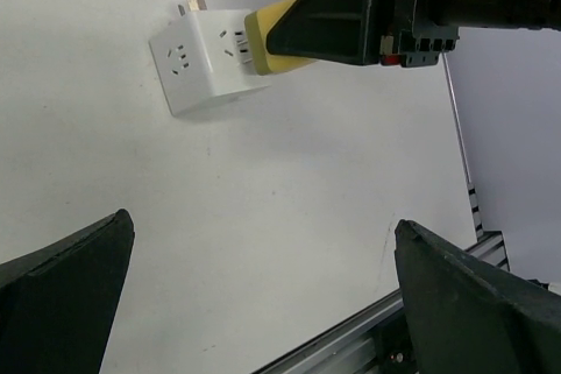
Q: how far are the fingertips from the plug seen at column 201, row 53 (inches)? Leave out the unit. 7.3
